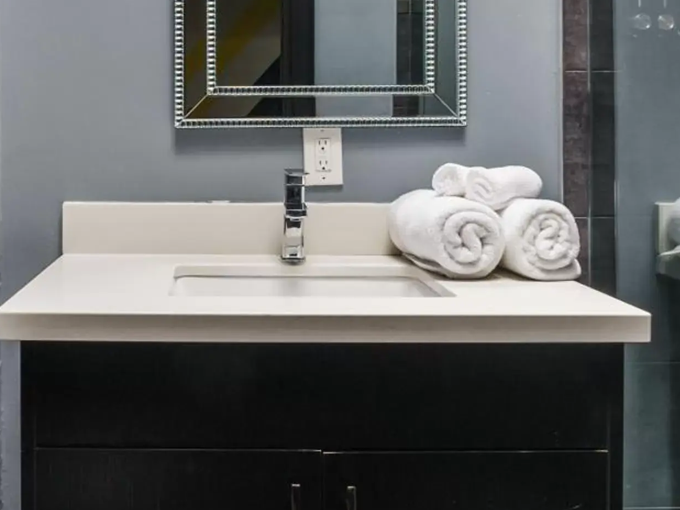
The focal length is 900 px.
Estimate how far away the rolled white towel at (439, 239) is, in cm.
143.1
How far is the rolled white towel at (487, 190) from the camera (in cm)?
151.4
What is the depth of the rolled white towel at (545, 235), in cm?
142.2
